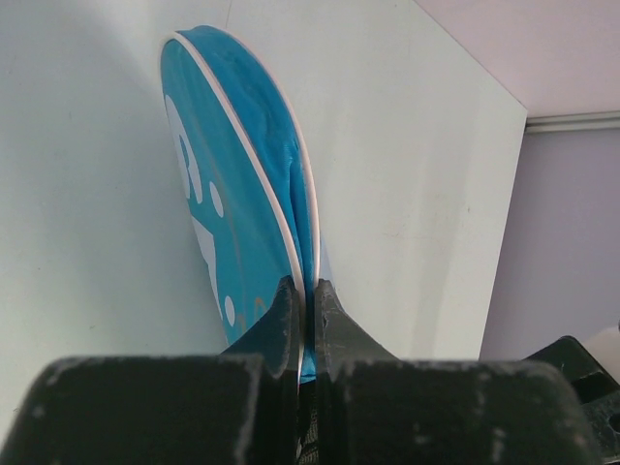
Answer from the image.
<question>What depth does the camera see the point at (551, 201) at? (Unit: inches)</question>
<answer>around 31 in</answer>
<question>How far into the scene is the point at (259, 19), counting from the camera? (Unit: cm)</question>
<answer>around 34 cm</answer>
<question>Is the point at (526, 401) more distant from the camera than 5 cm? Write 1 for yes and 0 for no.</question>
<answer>0</answer>
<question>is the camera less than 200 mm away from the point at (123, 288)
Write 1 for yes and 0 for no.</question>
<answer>0</answer>
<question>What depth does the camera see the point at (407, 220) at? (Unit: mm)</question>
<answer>around 539 mm</answer>
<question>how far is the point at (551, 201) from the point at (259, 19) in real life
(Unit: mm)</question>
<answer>around 721 mm</answer>
